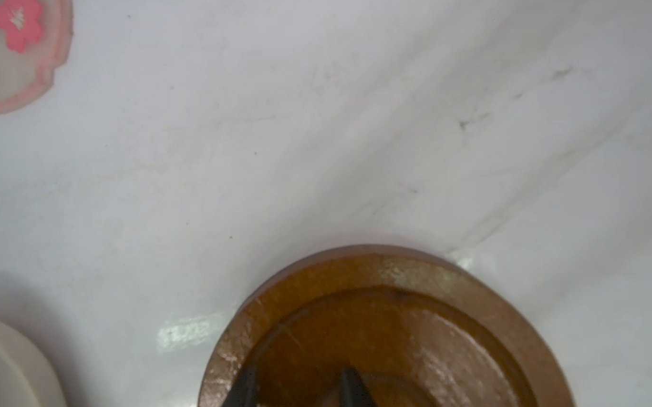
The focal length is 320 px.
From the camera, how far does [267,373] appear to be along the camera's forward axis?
0.301 ft

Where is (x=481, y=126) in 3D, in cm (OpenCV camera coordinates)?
(4.4, -2.1, 9.7)

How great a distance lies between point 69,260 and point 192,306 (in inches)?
1.79

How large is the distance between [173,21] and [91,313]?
0.10 m

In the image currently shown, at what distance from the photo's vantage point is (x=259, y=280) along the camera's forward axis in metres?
0.10

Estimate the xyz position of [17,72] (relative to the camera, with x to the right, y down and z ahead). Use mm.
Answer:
(-100, -40, 95)

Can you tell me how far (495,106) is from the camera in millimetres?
96

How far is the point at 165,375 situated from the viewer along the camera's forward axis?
0.342 ft

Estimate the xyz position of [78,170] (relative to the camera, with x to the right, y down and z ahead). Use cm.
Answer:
(-8.2, -1.0, 9.9)

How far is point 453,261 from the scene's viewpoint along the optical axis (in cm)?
10.0

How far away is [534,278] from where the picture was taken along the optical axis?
10.0 cm

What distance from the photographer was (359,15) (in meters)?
0.09

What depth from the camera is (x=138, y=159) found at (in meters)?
0.10

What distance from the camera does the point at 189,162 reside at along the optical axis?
0.10 metres

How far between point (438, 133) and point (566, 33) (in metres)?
0.04

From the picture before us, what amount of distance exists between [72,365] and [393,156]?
12.8 centimetres

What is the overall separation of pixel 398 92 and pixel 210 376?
0.10 meters

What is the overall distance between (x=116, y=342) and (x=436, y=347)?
0.10 m
